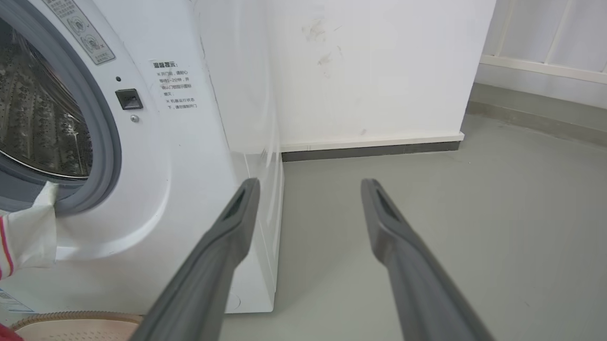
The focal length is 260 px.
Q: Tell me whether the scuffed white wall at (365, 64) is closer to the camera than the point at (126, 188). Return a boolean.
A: false
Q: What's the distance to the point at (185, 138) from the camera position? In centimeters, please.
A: 29.0 cm
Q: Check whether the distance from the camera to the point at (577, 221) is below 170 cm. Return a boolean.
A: true
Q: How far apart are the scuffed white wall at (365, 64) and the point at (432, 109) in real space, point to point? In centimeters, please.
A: 29.5 cm
